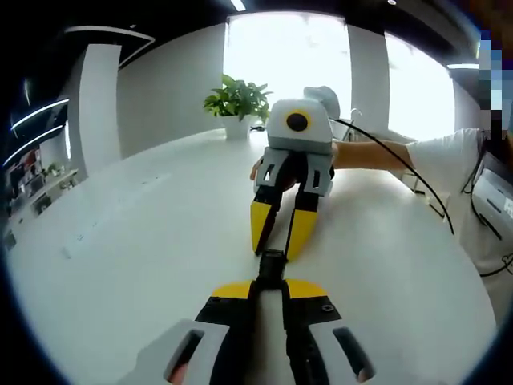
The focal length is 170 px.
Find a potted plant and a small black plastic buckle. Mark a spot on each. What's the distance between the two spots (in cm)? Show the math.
Potted plant: at (237, 102), depth ≈ 73.5 cm
Small black plastic buckle: at (273, 260), depth ≈ 13.9 cm
Offset in the image plane ≈ 56.0 cm
Depth offset = 73.5 − 13.9 = 59.6 cm
Distance = √(offset in the image plane² + depth offset²) = √(56.0² + 59.6²) = 81.8 cm
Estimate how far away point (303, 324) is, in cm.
5.8
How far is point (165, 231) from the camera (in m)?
0.184
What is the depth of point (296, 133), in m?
0.169
